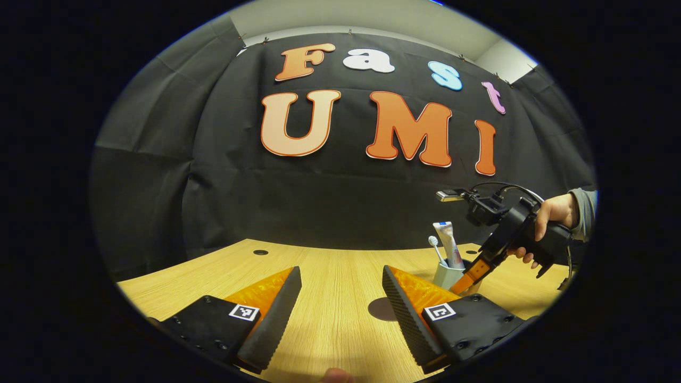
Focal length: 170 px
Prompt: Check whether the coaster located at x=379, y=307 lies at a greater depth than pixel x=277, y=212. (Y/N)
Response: N

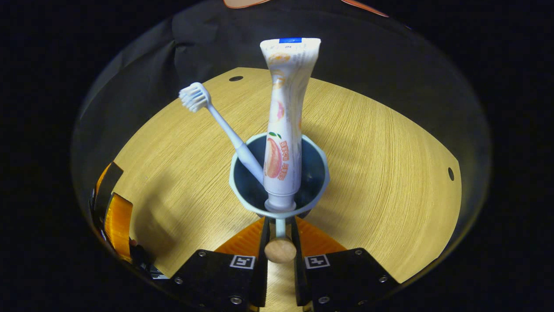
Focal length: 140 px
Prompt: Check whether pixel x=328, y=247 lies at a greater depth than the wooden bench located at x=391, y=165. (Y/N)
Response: N

